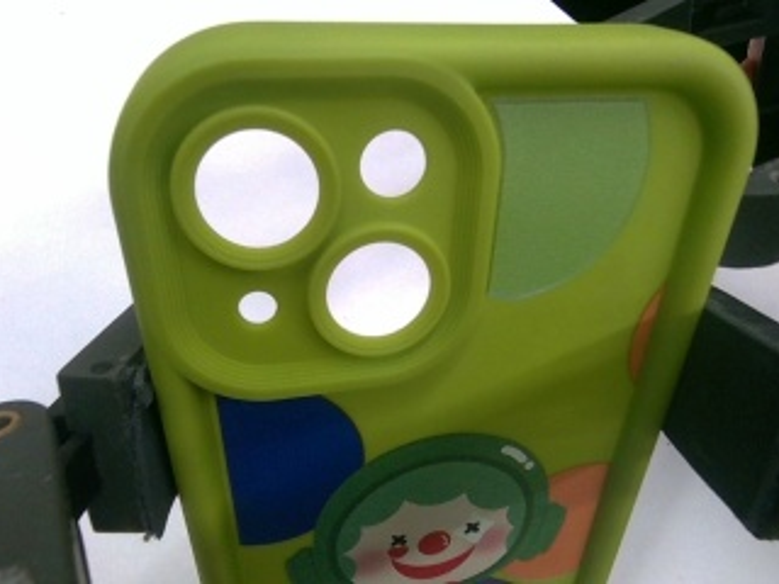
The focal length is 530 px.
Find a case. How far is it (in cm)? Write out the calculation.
Location: (439, 366)
Edge pixels: (135, 302), (704, 302)
Span in the image = 704 - 135 = 569 px
Real span: about 7.0 cm
Distance from the camera = focal length * real span / span in the image = 530 * 7.0 / 569 = 6.5 cm
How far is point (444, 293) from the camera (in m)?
0.06
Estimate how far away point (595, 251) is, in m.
0.06
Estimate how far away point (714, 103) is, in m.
0.06
